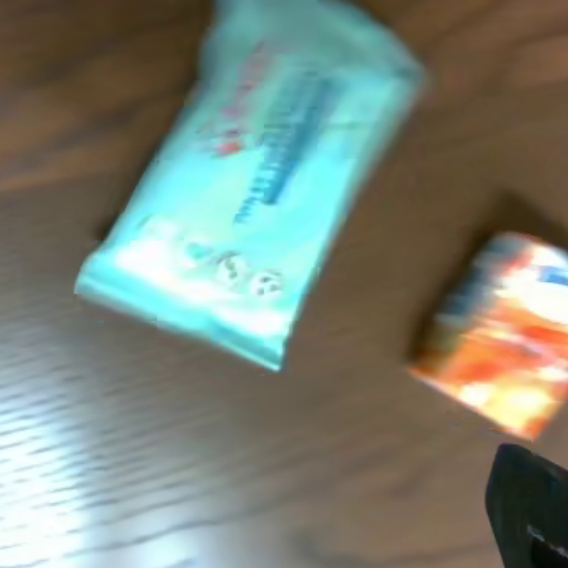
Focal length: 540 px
From the camera's view, which side of the teal wipes pack faces away from the packet located at (523,326), right or left, so a sideways reach there won't hit the packet located at (523,326)?

left

If you subtract the horizontal image position of the packet located at (523,326) from that of the teal wipes pack, measured from the left edge, is the result positive?

no

